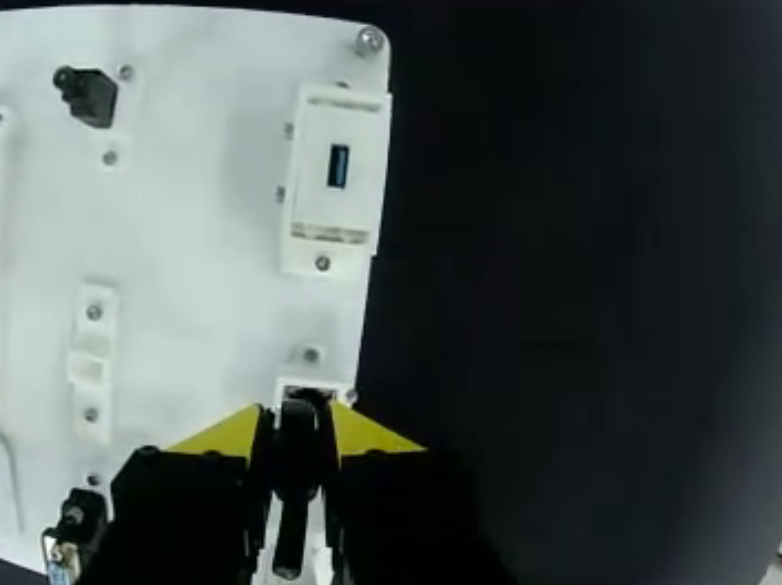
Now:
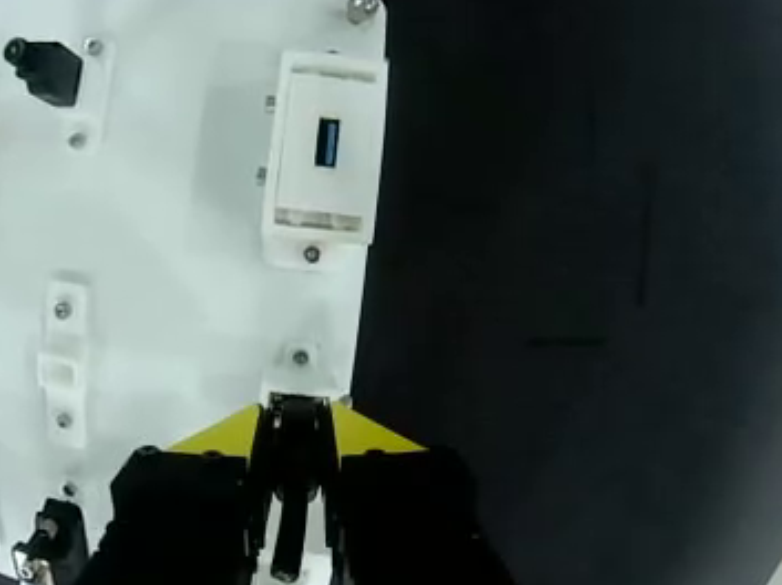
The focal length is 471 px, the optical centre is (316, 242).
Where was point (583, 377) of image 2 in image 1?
[569, 379]
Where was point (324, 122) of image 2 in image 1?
[335, 148]
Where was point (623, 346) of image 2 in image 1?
[607, 350]
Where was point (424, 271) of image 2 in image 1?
[422, 280]
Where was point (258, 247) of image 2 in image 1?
[275, 257]
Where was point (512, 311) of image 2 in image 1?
[502, 317]
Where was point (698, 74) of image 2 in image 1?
[681, 96]
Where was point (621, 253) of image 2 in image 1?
[604, 265]
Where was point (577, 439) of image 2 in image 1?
[564, 437]
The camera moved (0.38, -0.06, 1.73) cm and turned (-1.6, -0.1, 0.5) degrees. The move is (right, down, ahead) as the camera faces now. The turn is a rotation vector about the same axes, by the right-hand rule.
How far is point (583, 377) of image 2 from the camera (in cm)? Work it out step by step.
Match in image 1: (569, 379)
Lens distortion: too large to triangulate
Depth ≈ 15.8 cm
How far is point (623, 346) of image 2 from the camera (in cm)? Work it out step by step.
Match in image 1: (607, 350)
Lens distortion: too large to triangulate
Depth ≈ 15.9 cm
